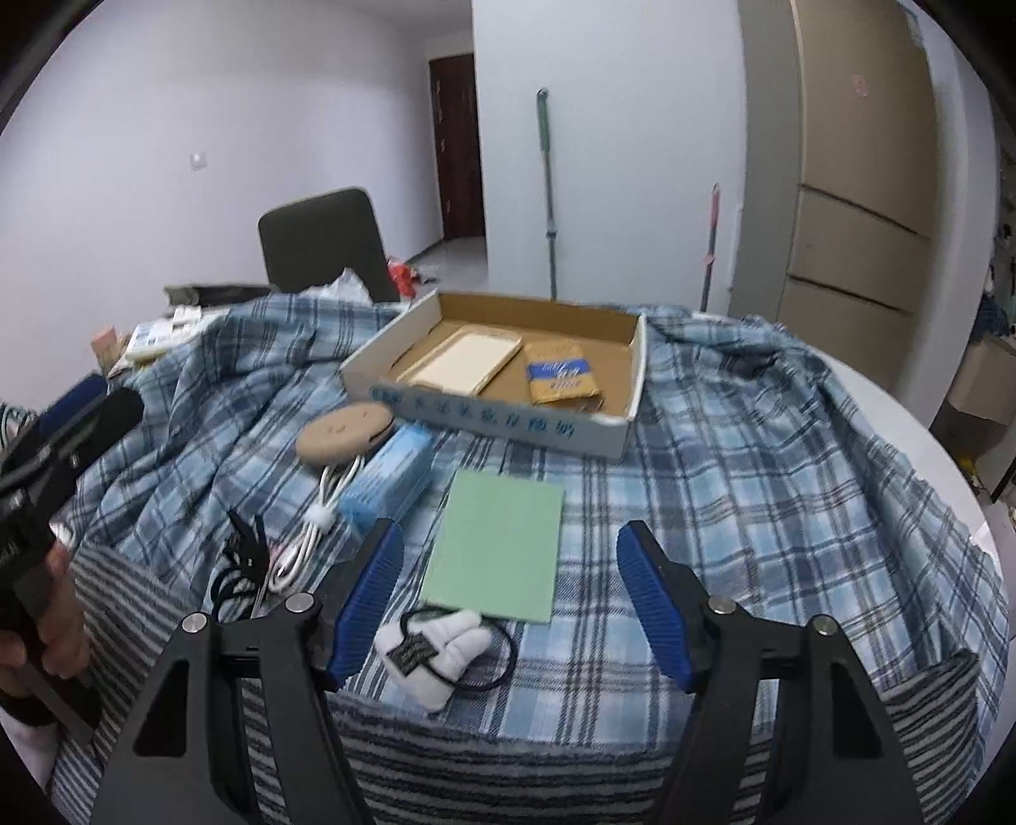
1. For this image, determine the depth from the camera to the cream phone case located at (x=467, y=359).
In this image, the depth of the cream phone case located at (x=467, y=359) is roughly 14.9 inches.
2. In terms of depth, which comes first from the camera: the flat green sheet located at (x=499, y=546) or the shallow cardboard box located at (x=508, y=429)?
Comparing the flat green sheet located at (x=499, y=546) and the shallow cardboard box located at (x=508, y=429), the smaller distance from the camera belongs to the flat green sheet.
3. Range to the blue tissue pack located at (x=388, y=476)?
Looking through the camera, the blue tissue pack located at (x=388, y=476) is about 8.3 inches away.
